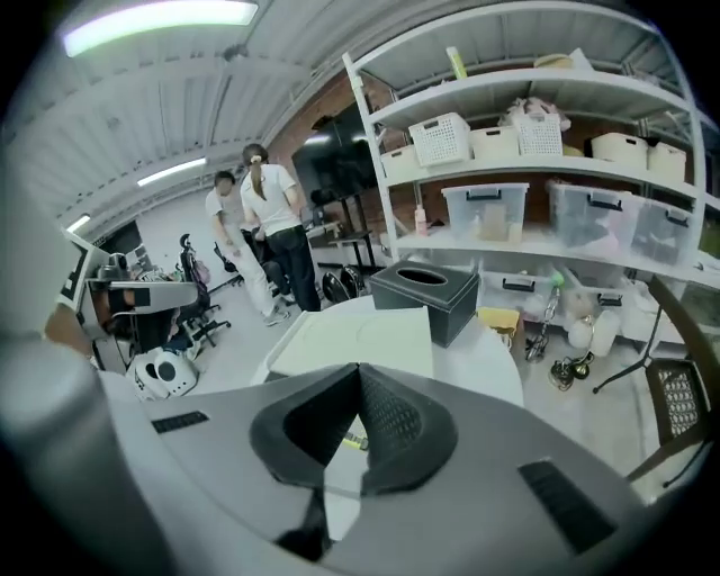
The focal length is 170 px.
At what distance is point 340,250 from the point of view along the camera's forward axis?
95.62 inches

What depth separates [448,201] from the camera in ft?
2.583

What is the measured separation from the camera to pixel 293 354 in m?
0.253

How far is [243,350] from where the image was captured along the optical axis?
1466 mm

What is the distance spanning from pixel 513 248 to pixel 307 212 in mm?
2295

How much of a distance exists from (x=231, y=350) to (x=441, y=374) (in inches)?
80.39

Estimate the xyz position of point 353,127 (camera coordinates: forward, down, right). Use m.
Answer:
(1.043, -1.236, -0.059)

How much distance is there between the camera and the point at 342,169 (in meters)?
1.341

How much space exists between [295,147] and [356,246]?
1949 millimetres

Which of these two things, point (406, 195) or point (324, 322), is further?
point (406, 195)

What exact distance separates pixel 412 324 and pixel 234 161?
5.118 m

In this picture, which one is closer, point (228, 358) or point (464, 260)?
point (464, 260)

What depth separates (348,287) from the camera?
1623 millimetres

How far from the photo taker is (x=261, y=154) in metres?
0.953

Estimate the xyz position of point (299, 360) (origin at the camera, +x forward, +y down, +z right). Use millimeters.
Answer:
(240, 114, -94)

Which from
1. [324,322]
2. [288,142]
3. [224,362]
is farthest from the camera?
[288,142]

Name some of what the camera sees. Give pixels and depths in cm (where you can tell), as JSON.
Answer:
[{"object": "tissue box", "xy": [428, 296], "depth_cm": 26.7}, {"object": "knife", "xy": [353, 442]}]

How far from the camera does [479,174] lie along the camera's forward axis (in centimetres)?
105.4
